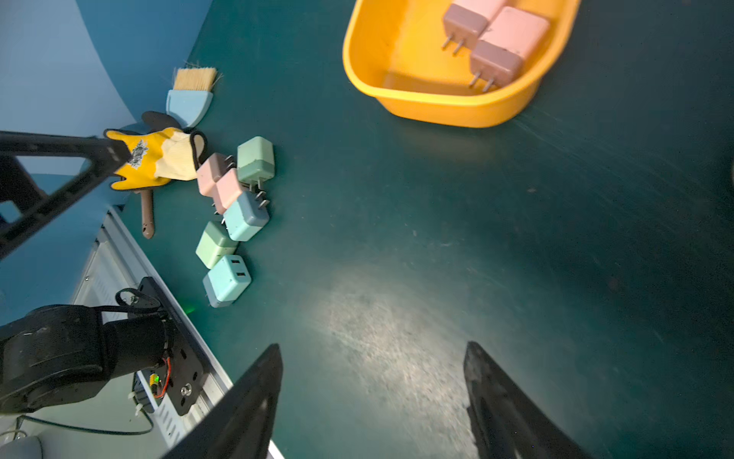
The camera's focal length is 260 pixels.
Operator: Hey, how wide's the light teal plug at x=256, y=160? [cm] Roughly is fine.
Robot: 5 cm.
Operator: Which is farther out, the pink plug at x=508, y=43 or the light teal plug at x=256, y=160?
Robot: The light teal plug.
